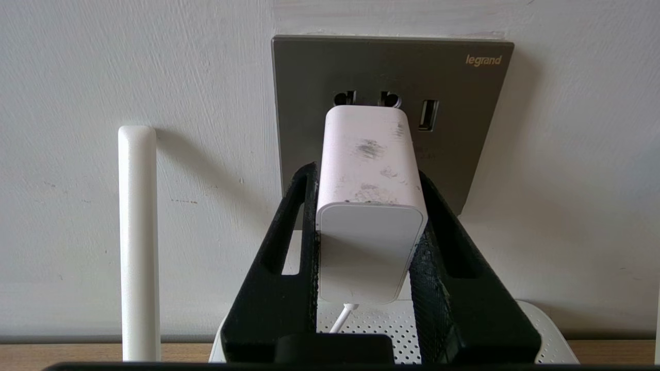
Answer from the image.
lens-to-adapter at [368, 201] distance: 9.0 centimetres.
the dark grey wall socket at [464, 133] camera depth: 13.9 centimetres.
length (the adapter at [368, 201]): 7.1 centimetres.
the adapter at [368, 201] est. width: 3.0 centimetres.
